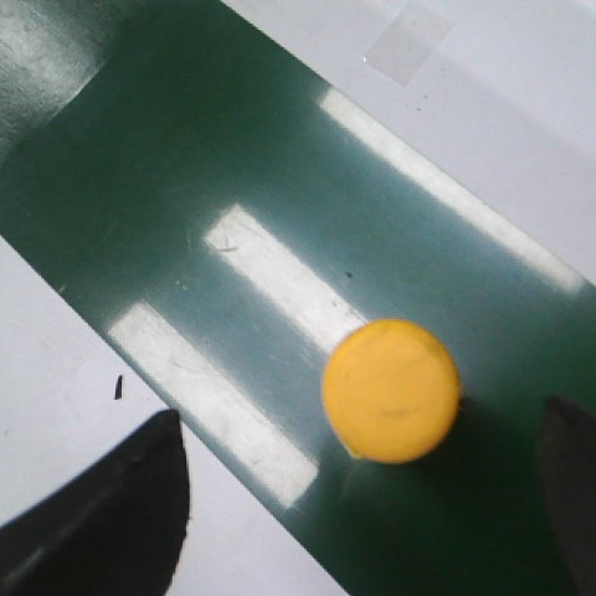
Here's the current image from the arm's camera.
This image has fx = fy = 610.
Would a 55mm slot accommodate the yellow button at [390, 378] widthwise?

yes

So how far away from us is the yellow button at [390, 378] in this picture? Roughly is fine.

158mm

